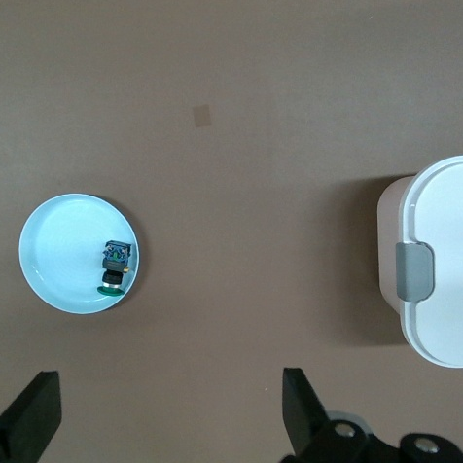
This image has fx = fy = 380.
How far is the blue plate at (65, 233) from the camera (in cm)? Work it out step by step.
True span ≈ 18.5 cm
Opposite edges: (72, 194), (85, 313)
Span in pixels = √((85 - 72)² + (313 - 194)²) = 120 px
Distance = focal length × true span / span in pixels = 380 × 18.5 / 120 = 58.6 cm
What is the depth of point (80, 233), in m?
0.581
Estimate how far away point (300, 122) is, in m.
0.541
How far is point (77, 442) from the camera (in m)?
0.634
